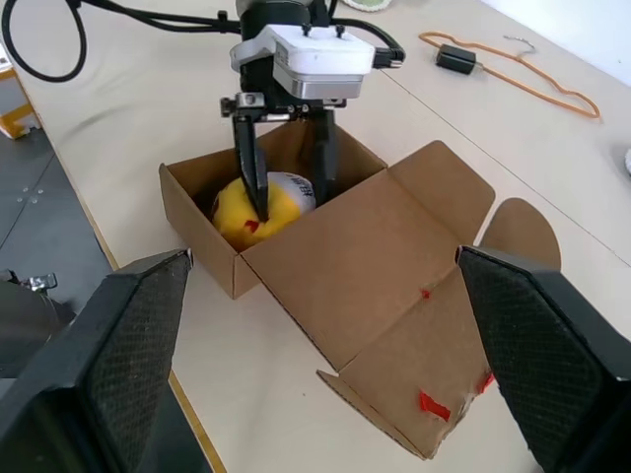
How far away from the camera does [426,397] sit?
0.210m

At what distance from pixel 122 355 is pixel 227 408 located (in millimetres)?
195

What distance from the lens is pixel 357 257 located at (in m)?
0.255

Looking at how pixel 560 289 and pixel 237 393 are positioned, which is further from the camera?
pixel 237 393

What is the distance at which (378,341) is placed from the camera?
0.736 ft

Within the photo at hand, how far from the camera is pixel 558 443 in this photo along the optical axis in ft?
0.209

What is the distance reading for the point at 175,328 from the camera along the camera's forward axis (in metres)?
0.093

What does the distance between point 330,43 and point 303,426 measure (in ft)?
0.713

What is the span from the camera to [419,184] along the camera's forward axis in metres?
0.299

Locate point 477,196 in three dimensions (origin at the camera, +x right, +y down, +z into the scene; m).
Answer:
(0.120, -0.026, 0.279)

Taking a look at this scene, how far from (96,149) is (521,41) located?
2.248 feet

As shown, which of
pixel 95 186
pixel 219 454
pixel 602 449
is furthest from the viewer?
pixel 95 186

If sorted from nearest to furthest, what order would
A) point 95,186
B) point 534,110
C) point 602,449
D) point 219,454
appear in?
point 602,449 < point 219,454 < point 95,186 < point 534,110

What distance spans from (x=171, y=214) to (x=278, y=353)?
0.131 meters

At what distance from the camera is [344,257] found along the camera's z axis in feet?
0.828

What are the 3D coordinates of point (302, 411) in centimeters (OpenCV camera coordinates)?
(-0.5, 11.1, 24.2)

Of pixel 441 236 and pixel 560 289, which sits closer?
pixel 560 289

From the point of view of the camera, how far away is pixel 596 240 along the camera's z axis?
387 millimetres

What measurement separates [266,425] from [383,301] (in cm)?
10.4

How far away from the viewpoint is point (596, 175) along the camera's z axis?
452 millimetres

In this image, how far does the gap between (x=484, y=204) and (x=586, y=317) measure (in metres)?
0.230

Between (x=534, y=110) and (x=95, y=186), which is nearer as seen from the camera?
(x=95, y=186)

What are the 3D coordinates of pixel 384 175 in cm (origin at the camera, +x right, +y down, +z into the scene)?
(5.8, -4.5, 30.5)
